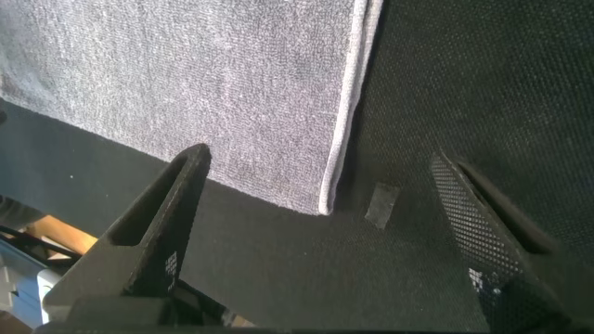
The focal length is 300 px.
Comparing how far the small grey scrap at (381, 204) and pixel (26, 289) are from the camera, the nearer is the small grey scrap at (381, 204).
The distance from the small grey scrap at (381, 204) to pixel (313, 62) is 9.5cm.
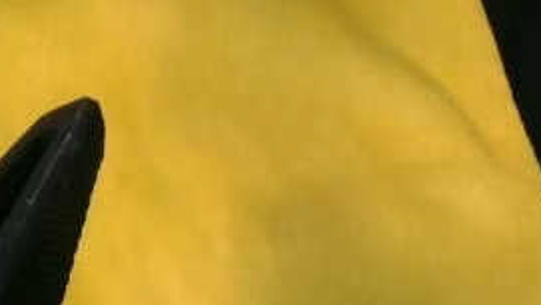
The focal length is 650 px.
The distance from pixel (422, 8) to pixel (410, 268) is 11.3cm.
